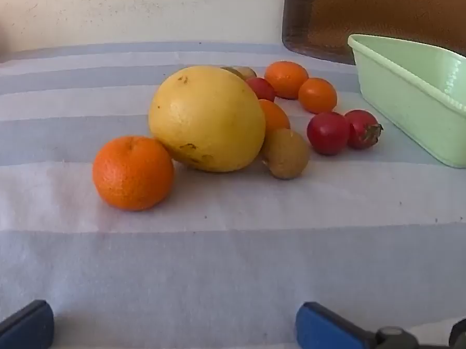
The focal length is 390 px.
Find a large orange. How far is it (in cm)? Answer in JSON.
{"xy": [131, 168], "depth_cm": 18.5}
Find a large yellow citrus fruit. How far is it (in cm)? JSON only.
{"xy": [206, 116], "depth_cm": 18.6}
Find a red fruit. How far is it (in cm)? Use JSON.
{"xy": [327, 130], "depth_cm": 23.2}
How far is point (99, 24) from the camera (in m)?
0.461
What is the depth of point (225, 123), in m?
0.188
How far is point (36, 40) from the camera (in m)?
0.464
